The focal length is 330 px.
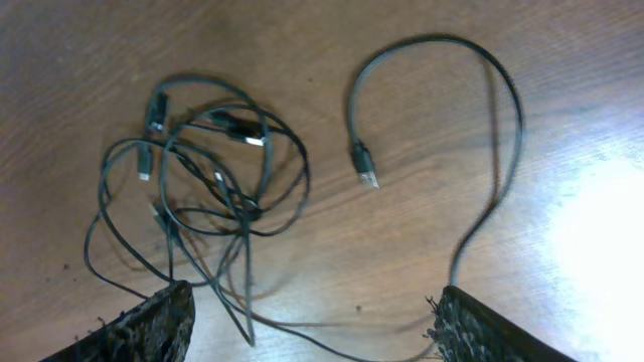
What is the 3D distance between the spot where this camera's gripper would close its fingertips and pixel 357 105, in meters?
0.170

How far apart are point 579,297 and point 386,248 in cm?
14.6

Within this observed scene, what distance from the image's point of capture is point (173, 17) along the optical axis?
0.817 feet

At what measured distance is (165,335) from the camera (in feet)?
0.255

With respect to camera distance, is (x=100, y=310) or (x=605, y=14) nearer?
(x=605, y=14)

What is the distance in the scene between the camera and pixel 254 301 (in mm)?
329

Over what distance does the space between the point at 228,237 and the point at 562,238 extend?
27.2cm

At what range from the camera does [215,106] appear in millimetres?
265

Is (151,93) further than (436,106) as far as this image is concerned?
Yes

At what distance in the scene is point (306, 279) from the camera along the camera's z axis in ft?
0.992

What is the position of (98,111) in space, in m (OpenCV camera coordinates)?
(-0.203, -0.064, 0.297)

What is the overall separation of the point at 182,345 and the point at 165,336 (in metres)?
0.012

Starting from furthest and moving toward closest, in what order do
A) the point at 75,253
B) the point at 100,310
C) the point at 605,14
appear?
the point at 100,310 → the point at 75,253 → the point at 605,14

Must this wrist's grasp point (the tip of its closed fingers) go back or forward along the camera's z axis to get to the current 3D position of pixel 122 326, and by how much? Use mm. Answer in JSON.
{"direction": "back", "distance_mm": 30}

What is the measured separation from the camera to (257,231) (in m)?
0.298

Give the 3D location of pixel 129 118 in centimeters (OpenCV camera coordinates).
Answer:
(-17.0, -5.6, 29.1)

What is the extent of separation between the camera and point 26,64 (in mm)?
300

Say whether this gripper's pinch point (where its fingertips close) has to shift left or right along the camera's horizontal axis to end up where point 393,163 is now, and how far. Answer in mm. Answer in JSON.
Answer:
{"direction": "right", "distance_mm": 56}

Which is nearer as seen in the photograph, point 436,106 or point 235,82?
point 436,106

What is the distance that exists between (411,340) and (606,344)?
147mm

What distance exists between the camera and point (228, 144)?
0.901ft

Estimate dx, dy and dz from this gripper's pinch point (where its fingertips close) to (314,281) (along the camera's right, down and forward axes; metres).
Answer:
(-0.004, 0.058, 0.207)

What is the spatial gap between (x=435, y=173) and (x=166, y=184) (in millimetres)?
238

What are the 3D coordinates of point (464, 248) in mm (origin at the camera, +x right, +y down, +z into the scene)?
(113, 54, 254)

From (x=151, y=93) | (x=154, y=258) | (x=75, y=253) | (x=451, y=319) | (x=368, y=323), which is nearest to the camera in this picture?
(x=451, y=319)

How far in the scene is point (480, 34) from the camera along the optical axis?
203 mm
